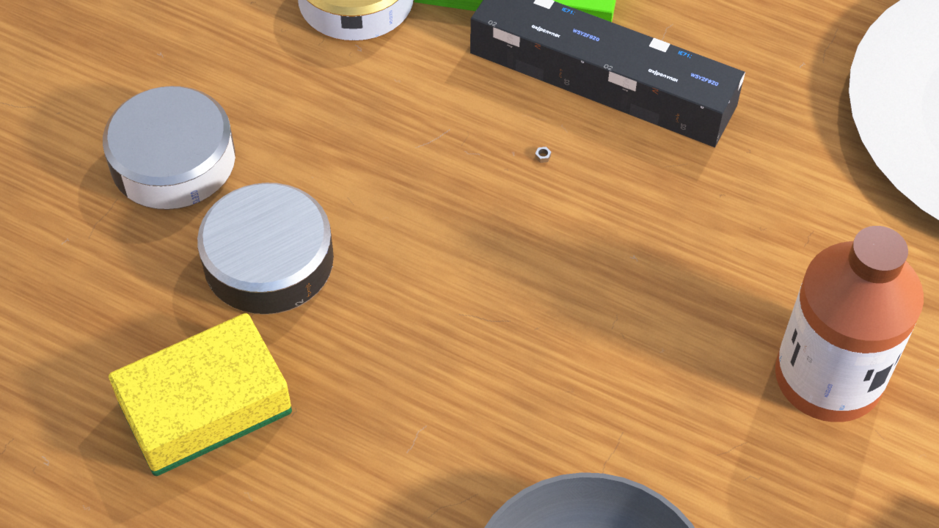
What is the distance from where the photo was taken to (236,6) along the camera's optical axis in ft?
3.716

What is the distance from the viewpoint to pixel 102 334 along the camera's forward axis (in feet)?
3.202

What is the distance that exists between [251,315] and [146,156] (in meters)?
0.130

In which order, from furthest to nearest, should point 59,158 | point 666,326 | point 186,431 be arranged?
point 59,158 > point 666,326 > point 186,431

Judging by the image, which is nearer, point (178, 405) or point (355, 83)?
point (178, 405)

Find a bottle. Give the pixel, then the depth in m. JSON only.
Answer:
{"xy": [849, 326], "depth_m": 0.862}

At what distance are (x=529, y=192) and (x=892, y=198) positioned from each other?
0.246m

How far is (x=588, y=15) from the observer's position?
1078 mm

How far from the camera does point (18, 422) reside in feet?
3.086

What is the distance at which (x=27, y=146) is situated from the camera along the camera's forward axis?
106.0cm

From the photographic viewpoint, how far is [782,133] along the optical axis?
106.9cm

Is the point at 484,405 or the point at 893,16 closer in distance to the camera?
the point at 484,405

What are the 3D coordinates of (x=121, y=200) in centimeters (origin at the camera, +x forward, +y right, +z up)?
(103.4, -23.5, 4.3)

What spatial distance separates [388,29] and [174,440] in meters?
0.365

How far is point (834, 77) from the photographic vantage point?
1097 mm

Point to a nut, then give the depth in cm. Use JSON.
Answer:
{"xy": [543, 151], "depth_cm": 105.6}

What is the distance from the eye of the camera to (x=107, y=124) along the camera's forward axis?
102.9 centimetres

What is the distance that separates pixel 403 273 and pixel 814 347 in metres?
0.271

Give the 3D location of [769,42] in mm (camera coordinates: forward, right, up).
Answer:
(1115, 218, 161)
